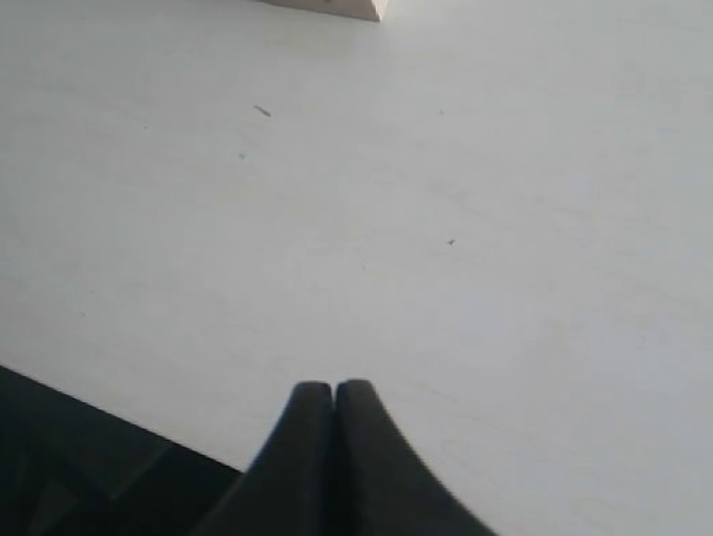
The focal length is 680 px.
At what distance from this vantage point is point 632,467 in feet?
1.17

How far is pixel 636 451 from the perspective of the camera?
0.36 meters

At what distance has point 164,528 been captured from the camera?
0.43m

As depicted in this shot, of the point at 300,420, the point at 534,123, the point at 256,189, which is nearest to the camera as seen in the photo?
the point at 300,420

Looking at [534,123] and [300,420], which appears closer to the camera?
[300,420]

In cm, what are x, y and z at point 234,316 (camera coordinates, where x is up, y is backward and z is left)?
(-3.0, -42.3, 7.6)

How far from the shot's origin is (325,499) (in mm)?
89

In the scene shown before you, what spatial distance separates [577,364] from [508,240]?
0.07 meters

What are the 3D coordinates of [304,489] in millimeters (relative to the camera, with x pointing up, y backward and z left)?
(-27, -83, 6)

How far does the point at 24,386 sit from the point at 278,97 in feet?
0.86

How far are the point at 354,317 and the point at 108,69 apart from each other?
0.25m

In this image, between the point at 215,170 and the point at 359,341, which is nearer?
the point at 359,341

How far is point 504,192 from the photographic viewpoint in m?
0.39

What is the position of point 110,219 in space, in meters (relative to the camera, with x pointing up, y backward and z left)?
(0.033, -0.456, 0.168)

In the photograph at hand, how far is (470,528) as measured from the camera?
0.07m

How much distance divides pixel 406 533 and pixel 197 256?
37.9 cm

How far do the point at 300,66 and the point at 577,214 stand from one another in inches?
7.64

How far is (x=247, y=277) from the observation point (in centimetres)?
42.4

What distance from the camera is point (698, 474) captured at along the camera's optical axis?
34.7 cm

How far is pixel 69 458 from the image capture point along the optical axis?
454 mm

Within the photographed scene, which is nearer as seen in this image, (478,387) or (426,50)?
(478,387)

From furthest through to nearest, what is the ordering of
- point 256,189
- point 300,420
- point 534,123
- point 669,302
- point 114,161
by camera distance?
1. point 114,161
2. point 256,189
3. point 534,123
4. point 669,302
5. point 300,420

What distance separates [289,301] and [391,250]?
0.230 feet
